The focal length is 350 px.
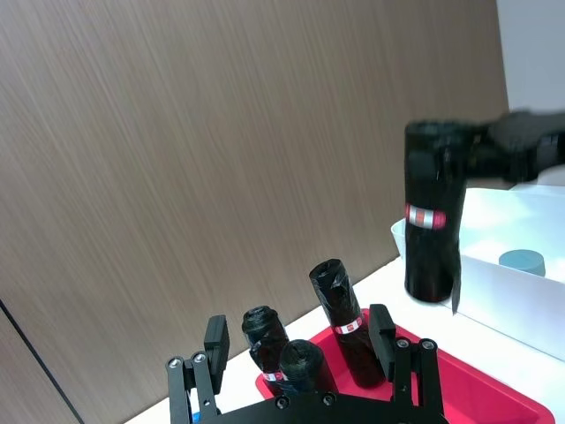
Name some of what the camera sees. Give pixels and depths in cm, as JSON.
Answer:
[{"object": "white box", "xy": [503, 291], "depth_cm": 40.7}, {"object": "pale round lid", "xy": [523, 261], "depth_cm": 43.6}]

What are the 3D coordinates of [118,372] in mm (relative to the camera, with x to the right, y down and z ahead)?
(-240, 240, 501)

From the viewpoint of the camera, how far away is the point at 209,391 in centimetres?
14.3

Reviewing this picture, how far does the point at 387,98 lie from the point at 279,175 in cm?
25.9

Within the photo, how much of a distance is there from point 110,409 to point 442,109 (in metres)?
0.785

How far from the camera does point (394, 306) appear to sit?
0.572 m

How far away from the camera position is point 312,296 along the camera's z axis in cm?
63.1

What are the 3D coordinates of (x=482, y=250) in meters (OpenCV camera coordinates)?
(0.357, 0.078, 0.621)

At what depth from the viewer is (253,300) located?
1.903 ft

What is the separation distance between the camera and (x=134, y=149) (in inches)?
18.63

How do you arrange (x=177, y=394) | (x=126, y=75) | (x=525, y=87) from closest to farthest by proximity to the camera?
(x=177, y=394)
(x=126, y=75)
(x=525, y=87)

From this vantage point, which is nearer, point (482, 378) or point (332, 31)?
point (482, 378)

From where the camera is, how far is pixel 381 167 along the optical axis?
2.162ft

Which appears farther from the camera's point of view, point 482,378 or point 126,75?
point 126,75

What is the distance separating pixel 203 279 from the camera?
53.8cm

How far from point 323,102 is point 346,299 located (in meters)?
0.339

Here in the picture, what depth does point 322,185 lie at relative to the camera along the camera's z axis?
1.996ft

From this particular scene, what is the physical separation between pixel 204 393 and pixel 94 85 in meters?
0.435
